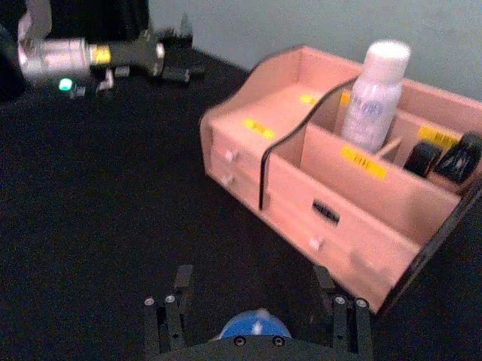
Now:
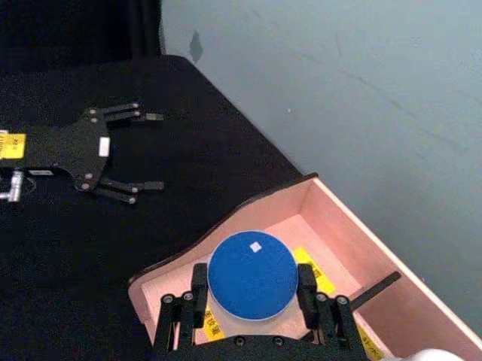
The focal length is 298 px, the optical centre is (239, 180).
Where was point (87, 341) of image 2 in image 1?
[172, 188]
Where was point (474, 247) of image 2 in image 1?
[417, 78]
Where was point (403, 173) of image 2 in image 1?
[362, 50]
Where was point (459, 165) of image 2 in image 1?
[393, 24]
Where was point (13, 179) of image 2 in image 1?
[107, 75]
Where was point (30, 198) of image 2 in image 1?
[96, 131]
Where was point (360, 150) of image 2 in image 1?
[330, 49]
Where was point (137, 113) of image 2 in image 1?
[175, 36]
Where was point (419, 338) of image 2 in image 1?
hidden
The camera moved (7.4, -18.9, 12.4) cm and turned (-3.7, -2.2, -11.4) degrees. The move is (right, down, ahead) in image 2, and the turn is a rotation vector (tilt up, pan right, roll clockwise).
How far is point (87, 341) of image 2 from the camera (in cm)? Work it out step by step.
In image 1: (172, 188)
Lens distortion: small
With the camera's turn undone = (172, 188) rotated by (3.7, 2.2, 11.4) degrees = (185, 157)
Parallax in y = 157 - 341 = -184 px
Pixels from centre = 157 - 180 = -23 px
Depth = (focal length · move down - pixels from centre · move ahead) / parallax = (298 · (-18.9) - (-23) · 12.4) / (-184) = (-5632.2 - (-285.2)) / (-184) = -5347 / (-184) = 29.1 cm
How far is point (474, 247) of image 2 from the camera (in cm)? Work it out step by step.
In image 1: (417, 78)
Lens distortion: small
With the camera's turn undone = (417, 78) rotated by (3.7, 2.2, 11.4) degrees = (456, 94)
Parallax in y = 94 - 247 = -153 px
Pixels from centre = 94 - 180 = -86 px
Depth = (focal length · move down - pixels from centre · move ahead) / parallax = (298 · (-18.9) - (-86) · 12.4) / (-153) = (-5632.2 - (-1066.4)) / (-153) = -4565.8 / (-153) = 29.8 cm
